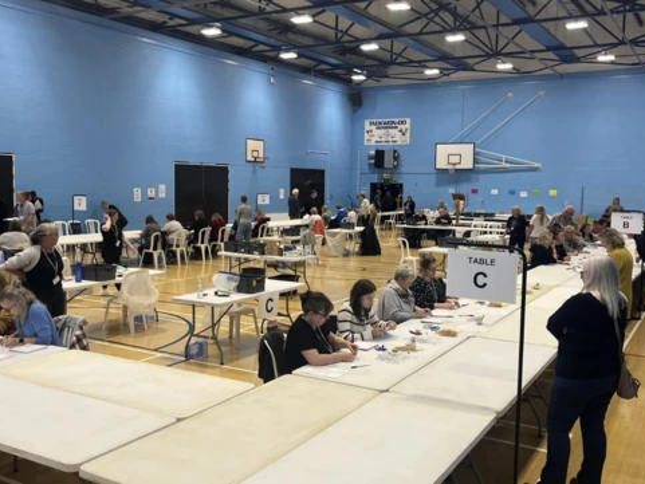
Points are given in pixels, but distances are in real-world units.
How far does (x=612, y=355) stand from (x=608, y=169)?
19.8 m

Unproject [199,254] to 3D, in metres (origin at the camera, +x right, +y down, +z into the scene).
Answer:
(-2.98, 0.29, 15.53)

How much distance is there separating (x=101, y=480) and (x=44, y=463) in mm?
328

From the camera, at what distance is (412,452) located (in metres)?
2.71

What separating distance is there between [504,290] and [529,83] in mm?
20518

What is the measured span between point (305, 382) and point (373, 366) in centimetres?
56

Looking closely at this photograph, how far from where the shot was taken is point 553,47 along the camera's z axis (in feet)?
60.8

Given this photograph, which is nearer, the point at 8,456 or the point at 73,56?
the point at 8,456

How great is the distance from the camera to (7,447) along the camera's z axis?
270 cm

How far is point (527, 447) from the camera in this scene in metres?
4.61

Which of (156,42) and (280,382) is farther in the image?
(156,42)

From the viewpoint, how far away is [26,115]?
536 inches

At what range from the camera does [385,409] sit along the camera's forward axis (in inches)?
127

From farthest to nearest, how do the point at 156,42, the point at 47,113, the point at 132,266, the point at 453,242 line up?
the point at 156,42 → the point at 47,113 → the point at 132,266 → the point at 453,242

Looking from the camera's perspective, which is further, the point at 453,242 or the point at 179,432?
the point at 453,242

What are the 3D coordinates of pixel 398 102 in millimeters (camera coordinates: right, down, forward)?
(2911, -5310, 24478)

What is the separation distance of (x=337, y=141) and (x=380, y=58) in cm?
350

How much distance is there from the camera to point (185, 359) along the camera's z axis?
263 inches

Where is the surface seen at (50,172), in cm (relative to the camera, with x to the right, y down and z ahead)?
(-600, -154, 1415)

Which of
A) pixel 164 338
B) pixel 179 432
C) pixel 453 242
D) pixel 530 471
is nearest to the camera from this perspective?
pixel 179 432

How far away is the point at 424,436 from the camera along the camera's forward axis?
2894mm

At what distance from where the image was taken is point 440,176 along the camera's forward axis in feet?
78.5

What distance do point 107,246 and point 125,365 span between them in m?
6.89
